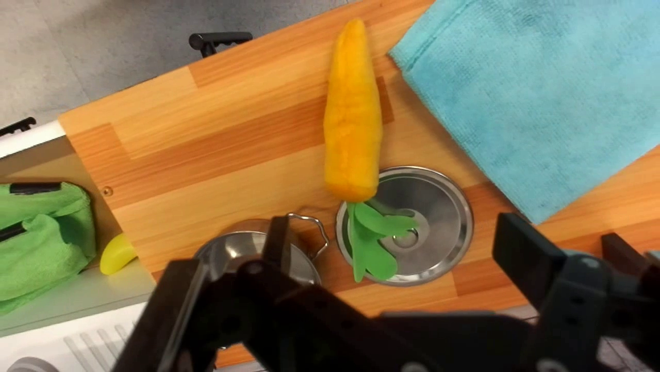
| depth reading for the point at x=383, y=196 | 25.9 cm |
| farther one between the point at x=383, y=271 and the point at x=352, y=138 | the point at x=383, y=271 |
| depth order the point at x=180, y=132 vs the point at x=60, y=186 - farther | the point at x=60, y=186 |
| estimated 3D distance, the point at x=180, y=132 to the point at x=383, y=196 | 14.6 cm |
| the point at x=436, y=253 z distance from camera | 27.1 cm |
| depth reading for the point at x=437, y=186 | 25.3 cm |
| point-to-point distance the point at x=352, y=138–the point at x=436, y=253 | 11.1 cm |
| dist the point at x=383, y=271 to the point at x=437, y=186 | 7.4 cm |
